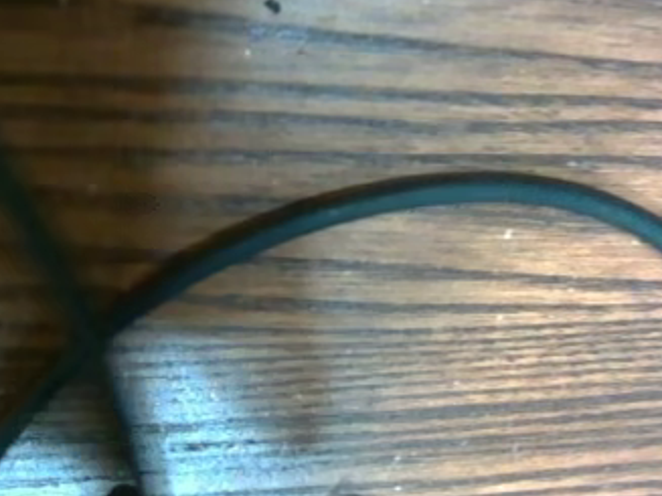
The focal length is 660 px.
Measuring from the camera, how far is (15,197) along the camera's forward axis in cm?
7.7

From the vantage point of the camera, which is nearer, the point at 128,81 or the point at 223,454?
the point at 128,81

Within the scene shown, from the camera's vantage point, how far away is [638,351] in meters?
0.118

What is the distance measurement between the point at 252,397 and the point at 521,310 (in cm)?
4.4

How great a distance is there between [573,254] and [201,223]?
0.058 meters

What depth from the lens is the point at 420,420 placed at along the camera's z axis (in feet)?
0.357

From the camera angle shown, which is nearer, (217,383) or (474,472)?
(217,383)

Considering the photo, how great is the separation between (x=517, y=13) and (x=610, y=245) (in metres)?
0.040

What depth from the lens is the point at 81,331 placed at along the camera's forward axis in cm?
8.5

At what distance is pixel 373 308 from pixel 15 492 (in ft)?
0.197

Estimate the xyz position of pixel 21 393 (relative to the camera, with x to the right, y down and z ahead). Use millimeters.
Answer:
(-43, 20, 86)

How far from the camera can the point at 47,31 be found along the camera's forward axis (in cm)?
7.2

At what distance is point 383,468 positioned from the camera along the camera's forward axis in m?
0.111

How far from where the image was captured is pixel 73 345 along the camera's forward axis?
8.6cm

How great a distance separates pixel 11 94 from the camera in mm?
73

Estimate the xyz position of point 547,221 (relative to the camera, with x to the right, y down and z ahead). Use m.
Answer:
(0.031, -0.004, 0.102)

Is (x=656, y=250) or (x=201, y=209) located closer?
(x=201, y=209)

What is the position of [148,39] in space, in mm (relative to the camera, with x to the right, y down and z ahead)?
(-21, -24, 76)

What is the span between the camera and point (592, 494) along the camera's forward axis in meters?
0.129

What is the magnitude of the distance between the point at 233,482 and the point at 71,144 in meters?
0.058
